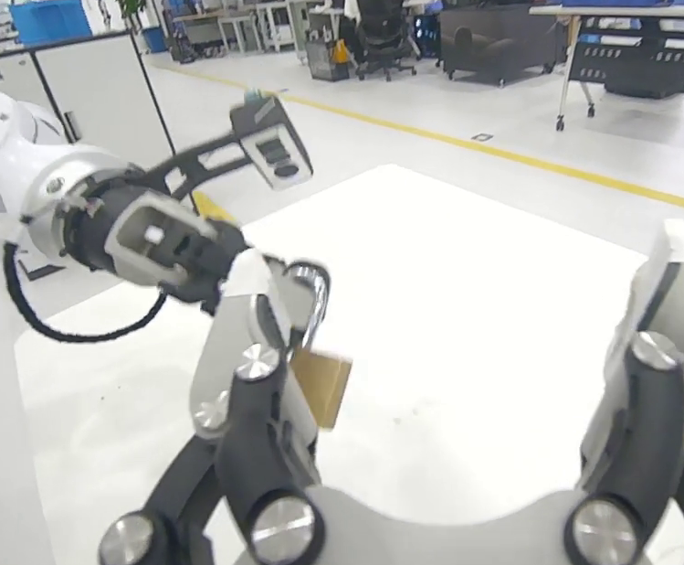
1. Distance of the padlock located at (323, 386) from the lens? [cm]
About 25.2cm.
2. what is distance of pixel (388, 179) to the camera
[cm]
Approximately 74.9cm.
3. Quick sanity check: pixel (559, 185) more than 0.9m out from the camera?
yes
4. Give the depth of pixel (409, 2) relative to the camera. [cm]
Depth: 465.9cm.
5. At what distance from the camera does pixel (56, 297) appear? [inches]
I'd estimate 82.7in.
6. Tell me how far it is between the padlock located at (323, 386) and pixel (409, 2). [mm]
Estimated: 5569mm.
